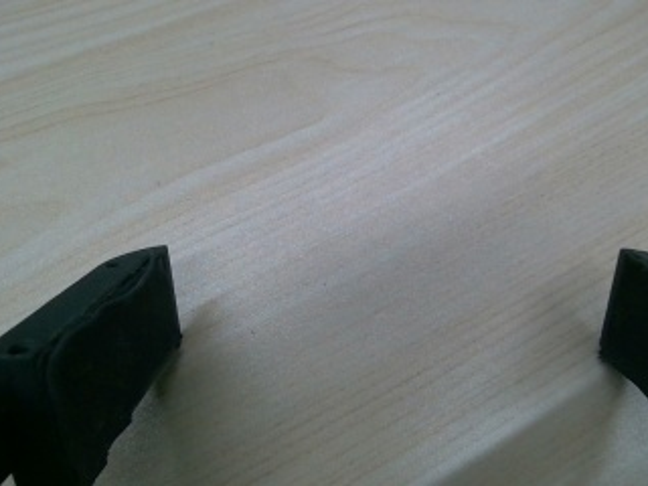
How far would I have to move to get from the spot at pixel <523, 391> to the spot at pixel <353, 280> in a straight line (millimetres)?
Straight line: 45 mm.

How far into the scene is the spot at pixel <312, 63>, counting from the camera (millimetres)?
Its depth is about 136 mm.

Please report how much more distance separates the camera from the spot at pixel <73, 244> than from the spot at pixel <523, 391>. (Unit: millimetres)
My estimate is 20 mm.

